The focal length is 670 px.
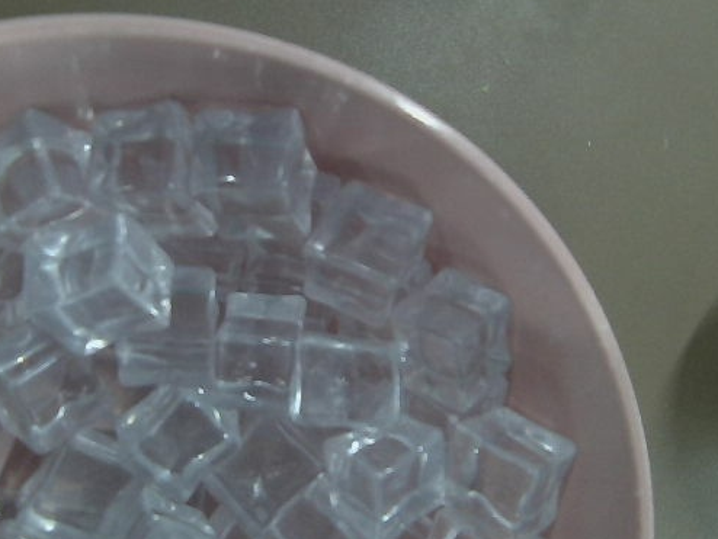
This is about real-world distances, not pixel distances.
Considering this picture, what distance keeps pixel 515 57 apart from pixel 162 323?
6.51 inches

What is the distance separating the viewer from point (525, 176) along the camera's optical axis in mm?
249

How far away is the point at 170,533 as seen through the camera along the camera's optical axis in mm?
154

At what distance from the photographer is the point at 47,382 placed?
0.152m

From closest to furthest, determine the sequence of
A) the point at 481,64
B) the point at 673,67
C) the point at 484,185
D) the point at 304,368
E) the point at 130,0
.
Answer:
1. the point at 484,185
2. the point at 304,368
3. the point at 130,0
4. the point at 481,64
5. the point at 673,67

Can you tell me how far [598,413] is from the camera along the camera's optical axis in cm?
14.8

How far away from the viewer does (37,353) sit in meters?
0.150

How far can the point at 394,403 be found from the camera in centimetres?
16.0

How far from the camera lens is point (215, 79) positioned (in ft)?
0.415

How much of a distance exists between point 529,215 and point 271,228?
0.055m

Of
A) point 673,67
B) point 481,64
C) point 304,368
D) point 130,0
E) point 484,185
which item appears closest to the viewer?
point 484,185

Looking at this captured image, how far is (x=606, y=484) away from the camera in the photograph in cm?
15.0

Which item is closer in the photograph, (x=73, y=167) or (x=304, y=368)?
(x=73, y=167)

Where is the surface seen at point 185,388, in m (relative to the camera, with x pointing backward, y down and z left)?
(-0.158, 0.029, 0.041)

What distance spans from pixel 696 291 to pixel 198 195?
0.216m

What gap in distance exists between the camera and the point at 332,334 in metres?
0.159

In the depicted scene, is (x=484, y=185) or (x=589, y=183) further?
(x=589, y=183)

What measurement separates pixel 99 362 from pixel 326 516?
6.6 centimetres

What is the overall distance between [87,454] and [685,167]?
0.788 ft

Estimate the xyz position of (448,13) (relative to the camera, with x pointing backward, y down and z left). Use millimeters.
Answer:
(-238, -89, -31)

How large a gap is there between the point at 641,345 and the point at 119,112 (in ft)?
0.703

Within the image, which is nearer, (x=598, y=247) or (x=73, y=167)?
(x=73, y=167)

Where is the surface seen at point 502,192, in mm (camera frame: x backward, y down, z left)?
(-132, -15, -28)
